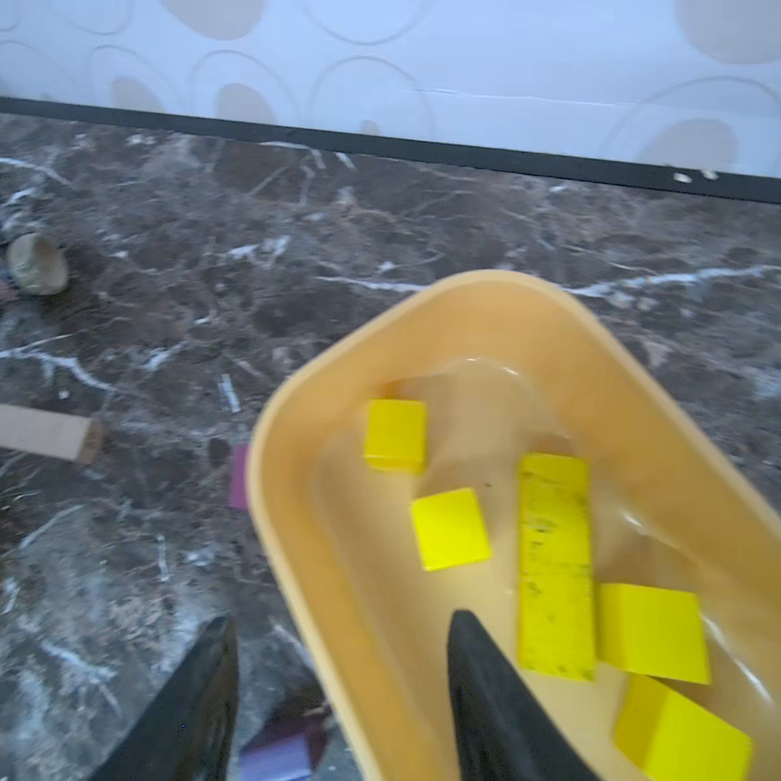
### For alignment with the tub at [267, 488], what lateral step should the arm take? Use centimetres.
Close to 3.3 centimetres left.

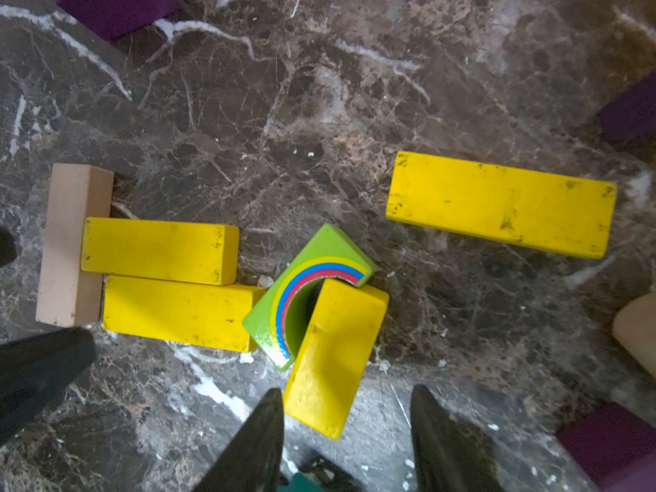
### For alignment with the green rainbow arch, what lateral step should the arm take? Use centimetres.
Close to 1.8 centimetres left.

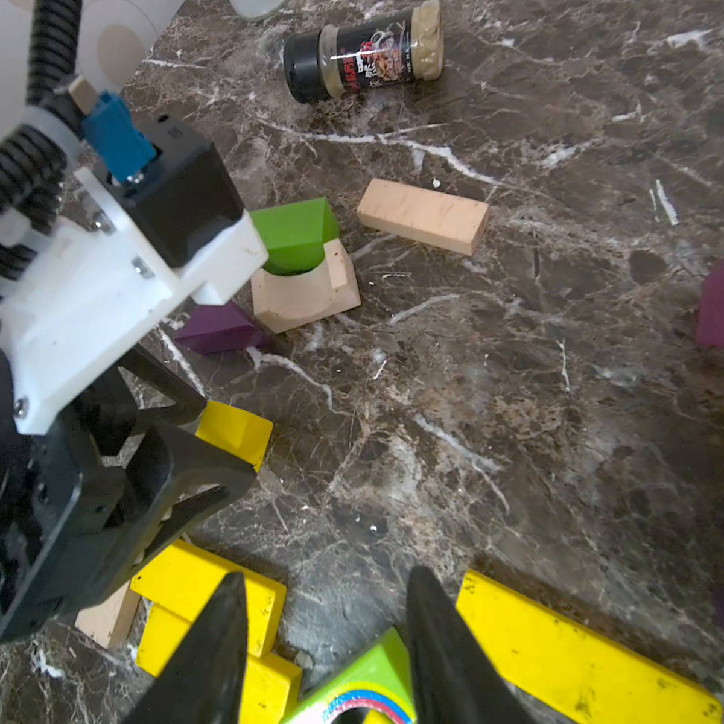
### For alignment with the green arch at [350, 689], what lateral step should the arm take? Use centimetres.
Close to 1.0 centimetres right.

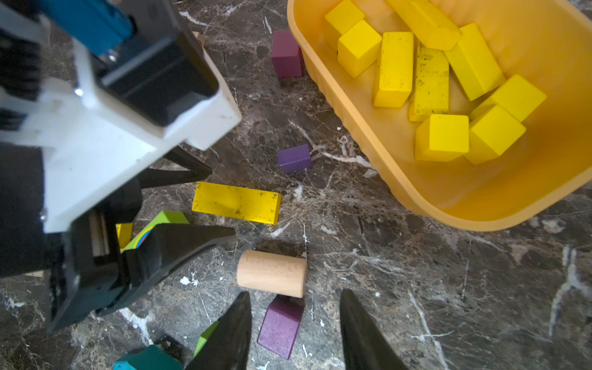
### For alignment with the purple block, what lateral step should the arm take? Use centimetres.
Close to 1.2 centimetres left.

